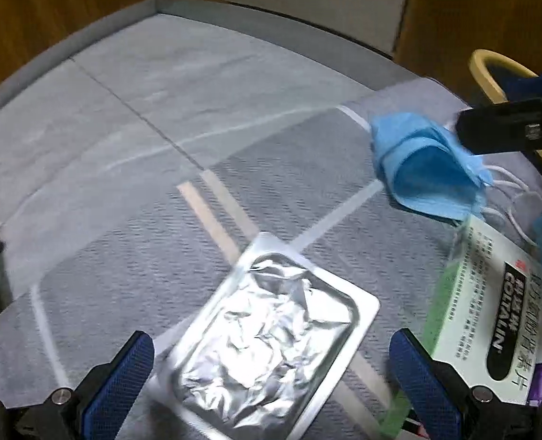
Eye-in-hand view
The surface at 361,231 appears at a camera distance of 0.155 m.
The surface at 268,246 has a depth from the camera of 0.150 m.
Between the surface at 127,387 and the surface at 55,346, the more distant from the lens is the surface at 55,346.
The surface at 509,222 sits 0.160 m from the camera.
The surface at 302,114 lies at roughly 0.569 m from the camera.
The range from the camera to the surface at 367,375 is 0.116 m.
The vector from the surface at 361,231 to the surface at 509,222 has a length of 0.121 m.
